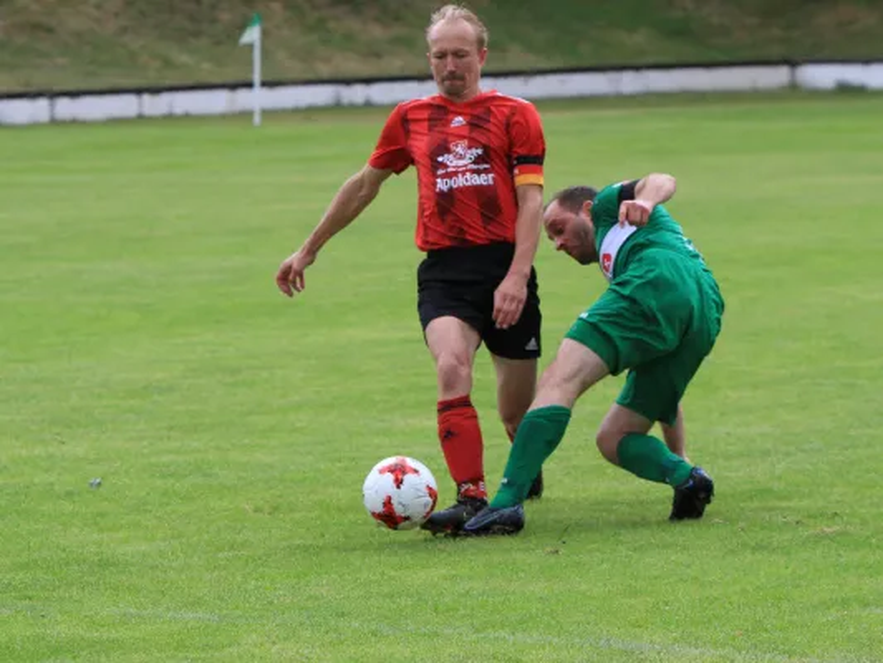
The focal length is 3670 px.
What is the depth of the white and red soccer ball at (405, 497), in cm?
1510.7
